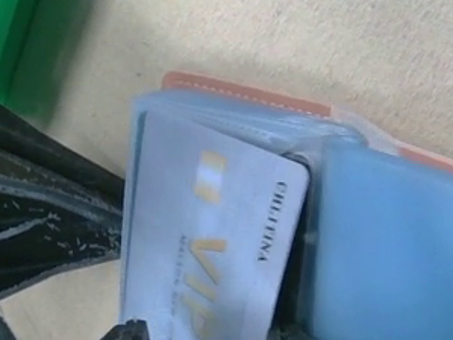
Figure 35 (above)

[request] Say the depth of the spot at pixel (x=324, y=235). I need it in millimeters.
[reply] 129mm
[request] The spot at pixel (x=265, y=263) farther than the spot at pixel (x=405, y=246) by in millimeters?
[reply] 25mm
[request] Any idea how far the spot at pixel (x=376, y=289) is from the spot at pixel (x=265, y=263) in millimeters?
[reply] 28mm
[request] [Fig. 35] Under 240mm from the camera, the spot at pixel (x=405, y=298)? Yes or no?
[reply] Yes
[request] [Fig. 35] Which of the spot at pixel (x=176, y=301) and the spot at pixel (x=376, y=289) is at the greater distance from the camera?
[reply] The spot at pixel (x=176, y=301)
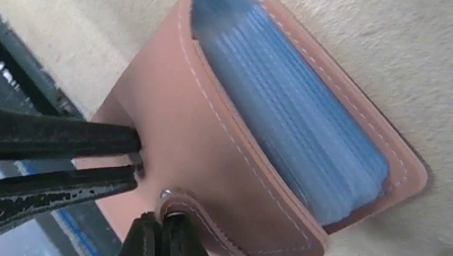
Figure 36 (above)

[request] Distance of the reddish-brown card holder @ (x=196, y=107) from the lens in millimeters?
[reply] 123mm
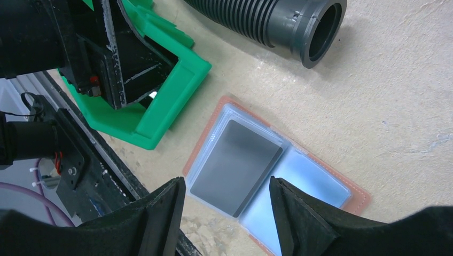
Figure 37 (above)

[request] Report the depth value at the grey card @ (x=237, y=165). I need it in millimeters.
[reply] 214mm
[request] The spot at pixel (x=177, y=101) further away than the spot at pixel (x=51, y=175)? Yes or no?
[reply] No
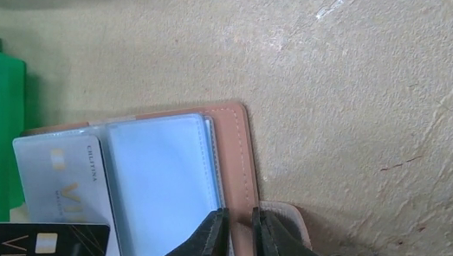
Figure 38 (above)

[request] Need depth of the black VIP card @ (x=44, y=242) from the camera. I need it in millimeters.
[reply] 180mm
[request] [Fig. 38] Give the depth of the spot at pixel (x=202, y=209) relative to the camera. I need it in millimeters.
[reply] 157mm
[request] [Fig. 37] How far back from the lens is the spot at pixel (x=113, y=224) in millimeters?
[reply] 68mm
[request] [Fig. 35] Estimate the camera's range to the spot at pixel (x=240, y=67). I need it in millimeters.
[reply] 185mm
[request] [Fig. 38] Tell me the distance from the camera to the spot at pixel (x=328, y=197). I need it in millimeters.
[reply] 137mm
